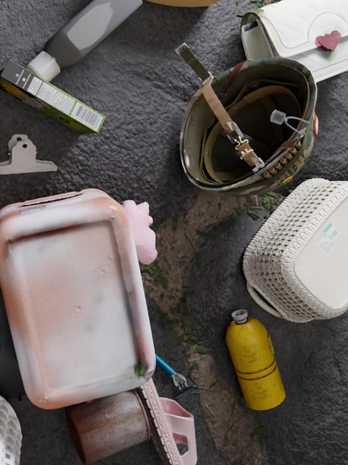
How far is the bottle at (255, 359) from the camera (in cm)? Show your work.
Opposite edges: (238, 309), (269, 409)
Actual size ≈ 17.5 cm
Size in pixels = √((269 − 238)² + (409 − 309)²) = 105 px
Focal length ≈ 600 px
Depth = focal length × actual size ÷ size in pixels = 600 × 17.5 ÷ 105 = 100.0 cm
